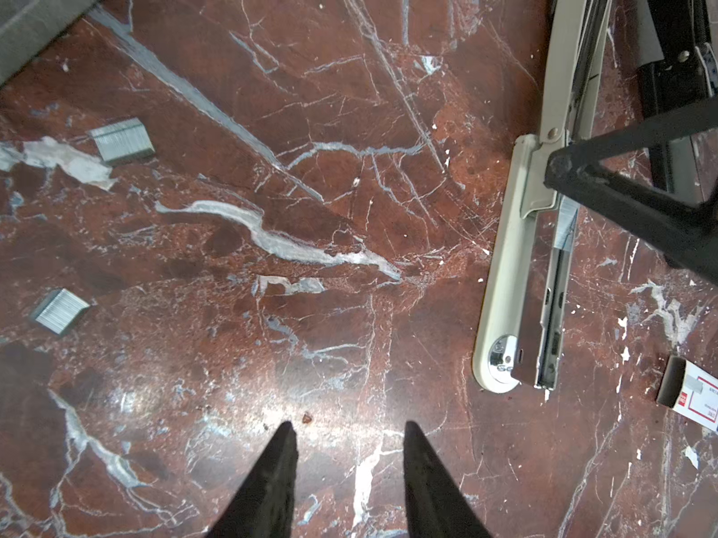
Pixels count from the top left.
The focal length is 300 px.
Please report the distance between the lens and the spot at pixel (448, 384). about 191 mm
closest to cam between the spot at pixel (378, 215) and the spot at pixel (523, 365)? the spot at pixel (378, 215)
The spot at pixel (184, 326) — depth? about 140 mm
